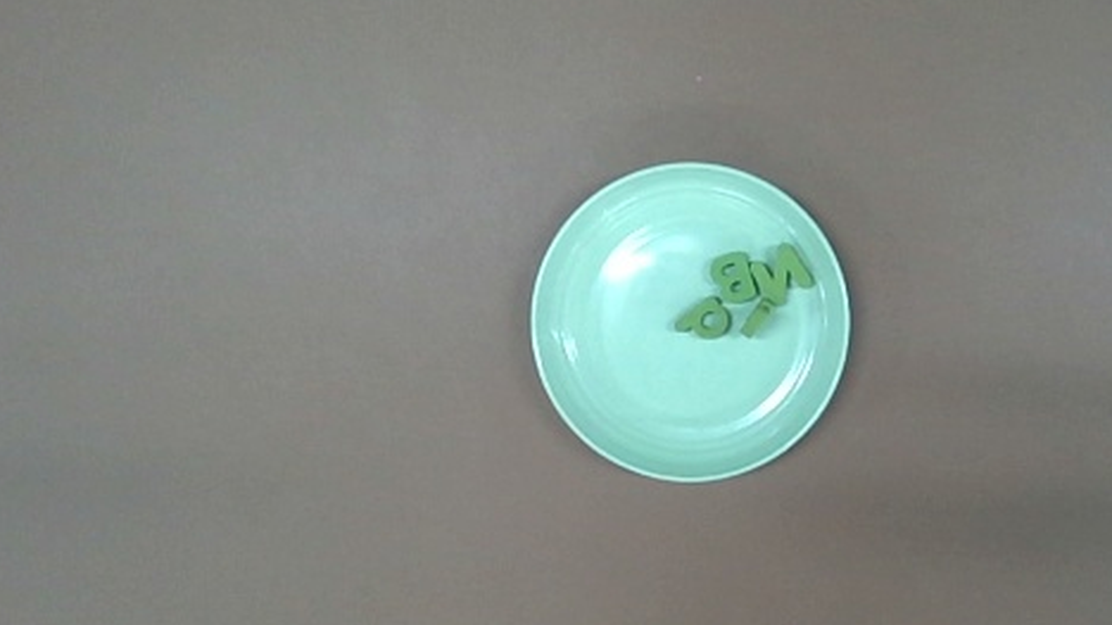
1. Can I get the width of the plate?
The span of the plate from edge to edge is 20.0 centimeters.
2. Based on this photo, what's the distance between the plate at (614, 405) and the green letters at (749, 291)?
The plate and the green letters sit about 11.5 centimeters from each other.
